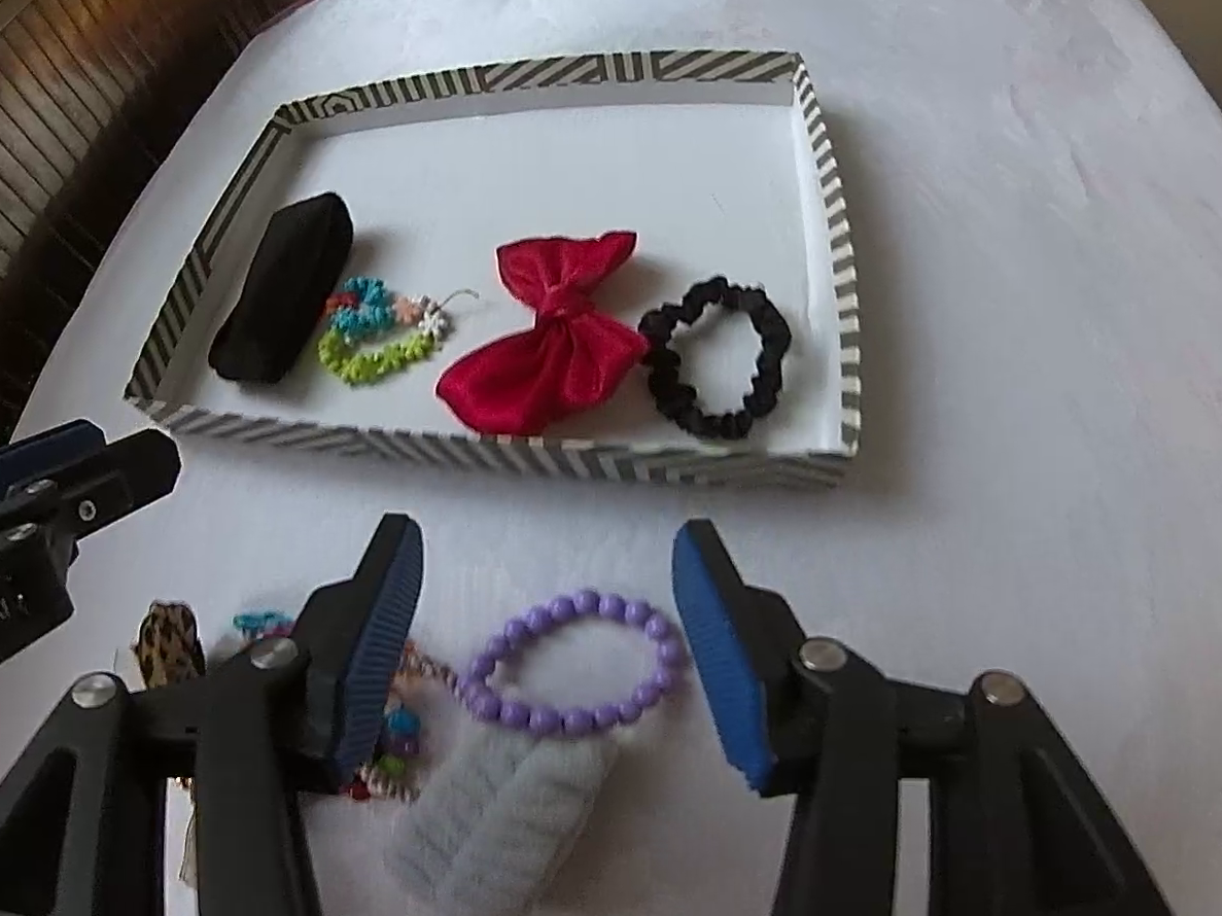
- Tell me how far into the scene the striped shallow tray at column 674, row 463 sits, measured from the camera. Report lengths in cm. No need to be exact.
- 20 centimetres.
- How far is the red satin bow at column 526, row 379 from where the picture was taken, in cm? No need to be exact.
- 24 centimetres.
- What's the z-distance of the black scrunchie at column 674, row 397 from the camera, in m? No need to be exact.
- 0.23 metres.
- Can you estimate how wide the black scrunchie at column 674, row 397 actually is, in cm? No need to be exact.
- 6 centimetres.
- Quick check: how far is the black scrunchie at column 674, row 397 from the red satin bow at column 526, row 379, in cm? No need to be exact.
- 6 centimetres.
